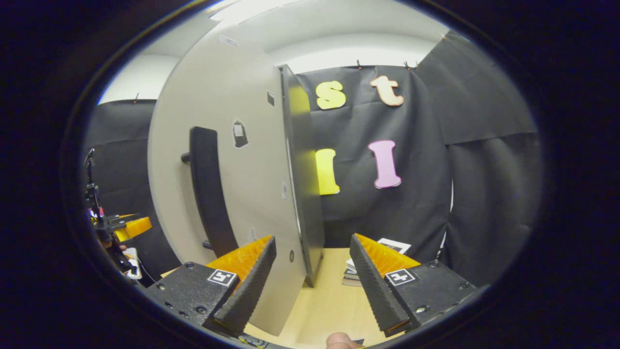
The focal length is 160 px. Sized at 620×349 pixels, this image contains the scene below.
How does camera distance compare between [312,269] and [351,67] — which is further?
[351,67]

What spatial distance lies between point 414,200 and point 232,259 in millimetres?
933

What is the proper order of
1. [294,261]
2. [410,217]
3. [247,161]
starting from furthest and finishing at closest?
[410,217] → [294,261] → [247,161]

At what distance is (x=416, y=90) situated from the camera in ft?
2.213

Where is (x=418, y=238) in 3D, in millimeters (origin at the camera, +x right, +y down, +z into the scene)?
(671, 423, 732)

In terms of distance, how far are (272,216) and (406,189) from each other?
772 millimetres

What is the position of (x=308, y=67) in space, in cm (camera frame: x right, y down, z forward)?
(-2.1, -94.7, 89.1)

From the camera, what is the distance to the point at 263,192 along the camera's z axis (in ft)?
0.936

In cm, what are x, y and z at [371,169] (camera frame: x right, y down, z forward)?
(33.8, -5.4, 82.7)

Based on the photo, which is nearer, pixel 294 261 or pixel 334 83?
pixel 294 261

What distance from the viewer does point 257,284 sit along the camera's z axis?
0.250 ft

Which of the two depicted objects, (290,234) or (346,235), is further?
(346,235)

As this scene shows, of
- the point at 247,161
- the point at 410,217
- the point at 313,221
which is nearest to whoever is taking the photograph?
the point at 247,161

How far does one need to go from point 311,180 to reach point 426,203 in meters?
0.715

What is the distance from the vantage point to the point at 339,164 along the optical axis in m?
0.876

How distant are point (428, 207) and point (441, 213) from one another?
0.387 feet

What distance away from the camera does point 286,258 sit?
1.085 feet

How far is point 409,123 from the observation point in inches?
28.64

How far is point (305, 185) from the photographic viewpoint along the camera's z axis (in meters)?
0.481

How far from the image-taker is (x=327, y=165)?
863mm

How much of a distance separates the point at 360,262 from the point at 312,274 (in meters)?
0.436

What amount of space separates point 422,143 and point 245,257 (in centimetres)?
97.6

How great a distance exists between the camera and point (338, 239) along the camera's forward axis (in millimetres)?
849
